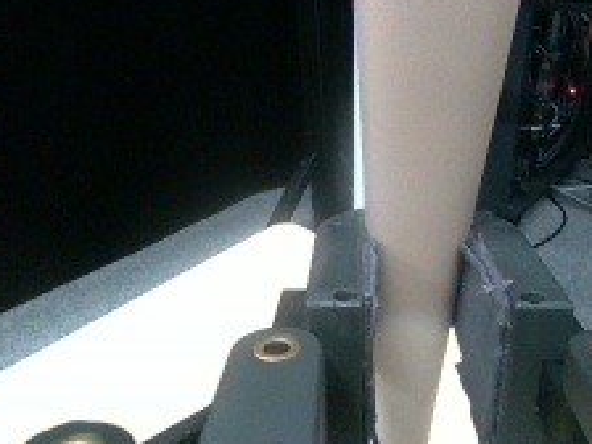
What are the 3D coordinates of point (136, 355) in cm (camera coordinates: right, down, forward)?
(-14.4, 12.2, 53.9)

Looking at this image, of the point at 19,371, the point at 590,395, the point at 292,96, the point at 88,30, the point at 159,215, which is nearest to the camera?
the point at 590,395

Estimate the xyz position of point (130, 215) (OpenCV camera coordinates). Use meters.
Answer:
(-0.454, -0.018, 1.654)

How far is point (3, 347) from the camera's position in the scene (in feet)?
4.840

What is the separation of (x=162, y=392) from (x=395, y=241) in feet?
1.481

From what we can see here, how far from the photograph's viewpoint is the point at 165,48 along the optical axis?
1534 millimetres

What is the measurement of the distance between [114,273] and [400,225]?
1.704 metres

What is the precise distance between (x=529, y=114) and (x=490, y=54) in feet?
5.908

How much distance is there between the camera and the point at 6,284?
1.508 meters

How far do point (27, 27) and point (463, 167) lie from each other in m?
1.436

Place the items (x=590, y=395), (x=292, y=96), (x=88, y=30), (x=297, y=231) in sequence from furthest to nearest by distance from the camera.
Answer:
(x=292, y=96), (x=88, y=30), (x=297, y=231), (x=590, y=395)

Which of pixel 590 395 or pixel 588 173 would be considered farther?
pixel 588 173

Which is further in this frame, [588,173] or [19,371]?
[588,173]

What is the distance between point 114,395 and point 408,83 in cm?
48.7

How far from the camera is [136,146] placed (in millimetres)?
1587

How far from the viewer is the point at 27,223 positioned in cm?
148.3

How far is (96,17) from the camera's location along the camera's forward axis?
1399 mm

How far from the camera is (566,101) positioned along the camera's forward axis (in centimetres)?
180.9

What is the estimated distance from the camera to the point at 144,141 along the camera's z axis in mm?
1595

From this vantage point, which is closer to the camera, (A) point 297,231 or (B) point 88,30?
(A) point 297,231

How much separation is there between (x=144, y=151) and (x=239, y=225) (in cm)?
39.9

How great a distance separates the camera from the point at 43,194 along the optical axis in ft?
4.852

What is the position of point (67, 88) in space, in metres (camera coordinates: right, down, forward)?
(-0.532, -0.313, 1.417)
